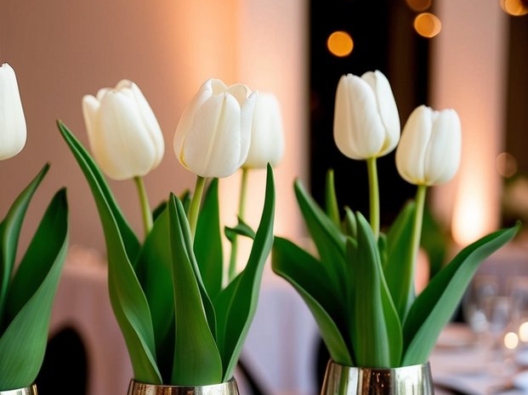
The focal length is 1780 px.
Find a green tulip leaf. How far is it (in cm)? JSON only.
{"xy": [122, 269], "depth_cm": 123.6}
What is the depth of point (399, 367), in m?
1.302
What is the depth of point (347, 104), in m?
1.325
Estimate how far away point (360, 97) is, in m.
1.313
